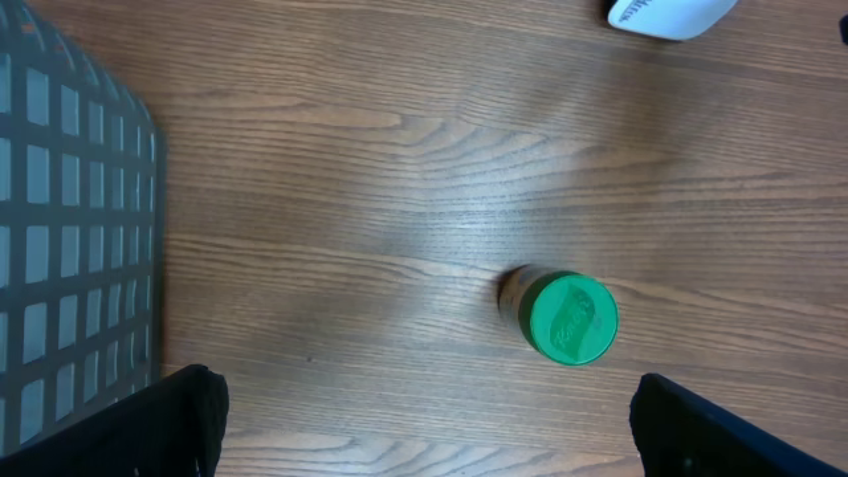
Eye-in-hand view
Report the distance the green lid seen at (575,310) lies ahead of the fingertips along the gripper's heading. I'd say 18.0 centimeters.
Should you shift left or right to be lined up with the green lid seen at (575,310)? Right for the green lid seen at (575,310).
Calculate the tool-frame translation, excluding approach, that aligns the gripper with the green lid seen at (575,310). Shift 10.5 centimeters right and 10.6 centimeters down.
